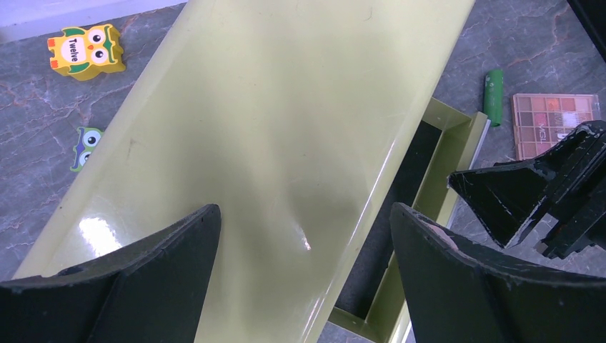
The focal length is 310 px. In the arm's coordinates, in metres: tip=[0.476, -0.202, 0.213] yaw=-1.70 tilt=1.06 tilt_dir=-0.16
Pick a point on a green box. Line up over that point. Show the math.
Green box: at (286, 107)
Spot straight below the gripper: (302, 212)
Offset right in the picture ~ -0.009 m
Offset up in the picture ~ 0.054 m
Picture right, in the arm's axes = (cos(yaw), sin(yaw)) = (cos(-1.70), sin(-1.70)) = (-0.129, -0.992)
Picture up, in the arm's axes = (-sin(yaw), cos(yaw)) = (0.992, -0.129)
Move = offset right * picture right + offset up * picture up = -0.009 * (-0.129, -0.992) + 0.054 * (0.992, -0.129) = (0.055, 0.002) m
New position = tip + move = (0.476, -0.202) + (0.055, 0.002) = (0.531, -0.200) m
Length of the move = sqrt(0.055**2 + 0.002**2) = 0.055 m
Lined up already (within 0.02 m)? 0.055 >= 0.02, so no
